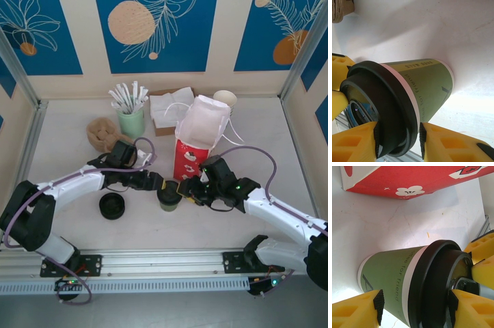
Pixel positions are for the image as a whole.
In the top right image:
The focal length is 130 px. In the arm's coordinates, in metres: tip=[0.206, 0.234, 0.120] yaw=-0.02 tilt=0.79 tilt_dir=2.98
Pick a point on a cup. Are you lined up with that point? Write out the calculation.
Cup: pixel (430, 84)
Going straight down, the gripper lands at: (400, 128)
Error right in the image ≈ -0.007 m (measured parallel to the ground, though from here the point appears right of the landing spot)
Error up in the image ≈ 0.018 m
Image right, in the arm's axes = (cos(yaw), sin(yaw)) = (cos(-0.02), sin(-0.02)) = (1.000, -0.020)
Image up, in the arm's axes = (-sin(yaw), cos(yaw)) = (0.020, 1.000)
Move = error right · image right + error up · image up = -0.007 · (1.000, -0.020) + 0.018 · (0.020, 1.000) = (-0.007, 0.018) m
Goal = tip + move = (0.206, 0.234) + (-0.007, 0.018) = (0.199, 0.252) m
Distance to move = √((-0.007)² + 0.018²) = 0.019 m
Lined up (within 0.02 m)? 0.019 < 0.02, so yes
